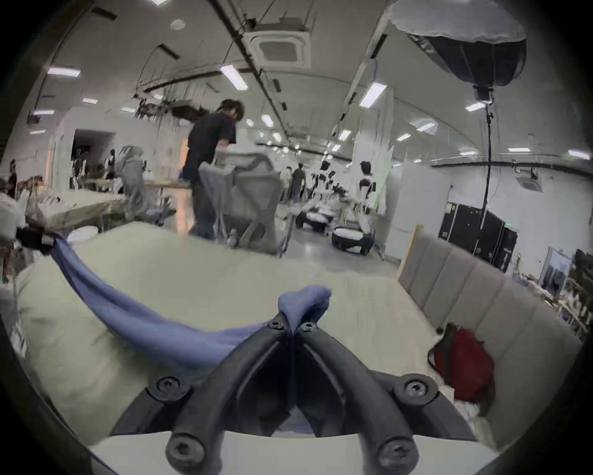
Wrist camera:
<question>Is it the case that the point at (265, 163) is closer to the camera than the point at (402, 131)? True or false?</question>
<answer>true</answer>
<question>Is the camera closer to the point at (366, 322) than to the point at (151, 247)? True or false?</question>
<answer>true</answer>
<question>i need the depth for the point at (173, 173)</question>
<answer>1.88 metres</answer>
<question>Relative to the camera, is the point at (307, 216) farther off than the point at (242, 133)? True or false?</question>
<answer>false</answer>
